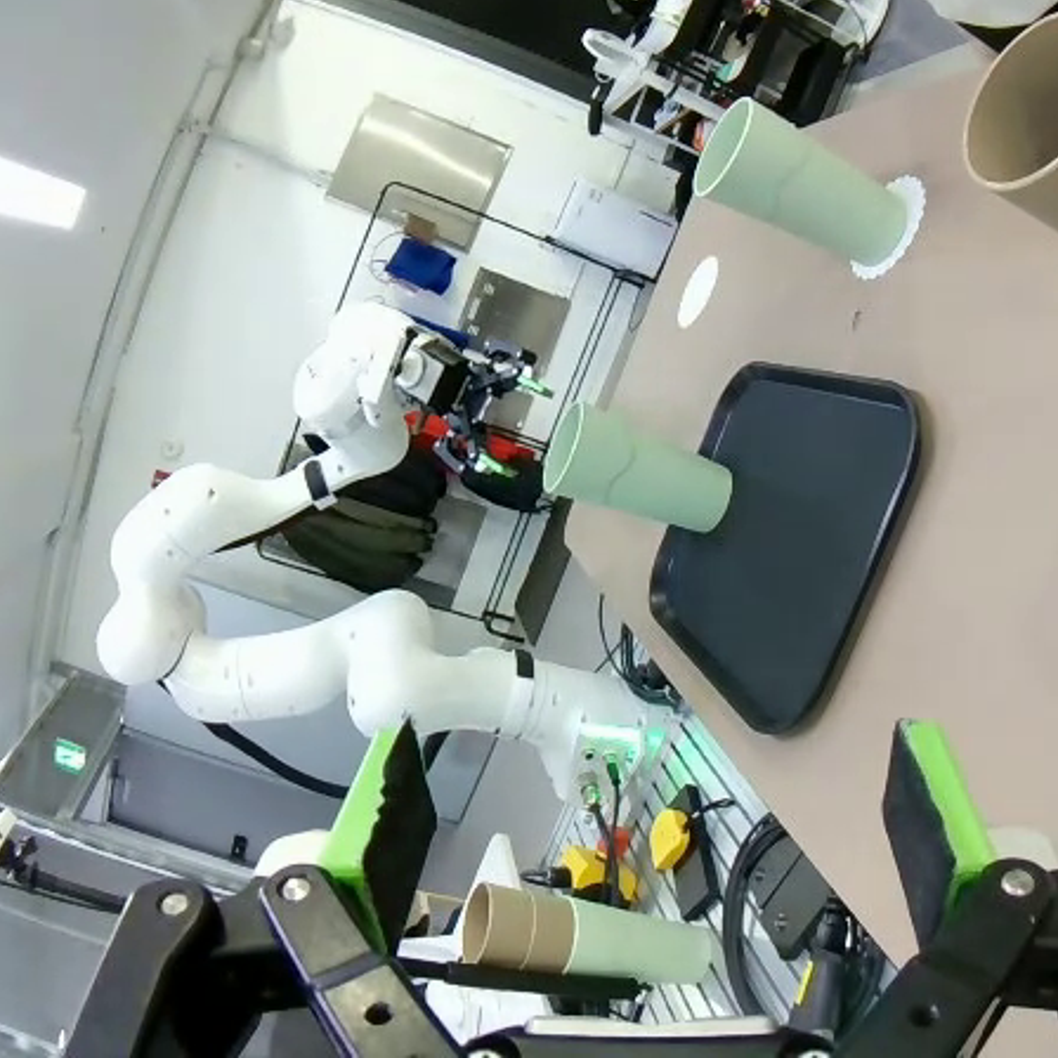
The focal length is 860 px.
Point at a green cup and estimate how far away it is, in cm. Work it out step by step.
Location: (605, 461)
Endpoints: (552, 444), (729, 503)
Apparent size = sqrt((729 - 552)^2 + (503 - 444)^2) = 187 px
Actual size ≈ 17.1 cm
Distance = focal length * actual size / apparent size = 860 * 17.1 / 187 = 78.6 cm
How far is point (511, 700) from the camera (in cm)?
105.0
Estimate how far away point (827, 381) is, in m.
0.660
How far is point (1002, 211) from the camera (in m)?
0.523
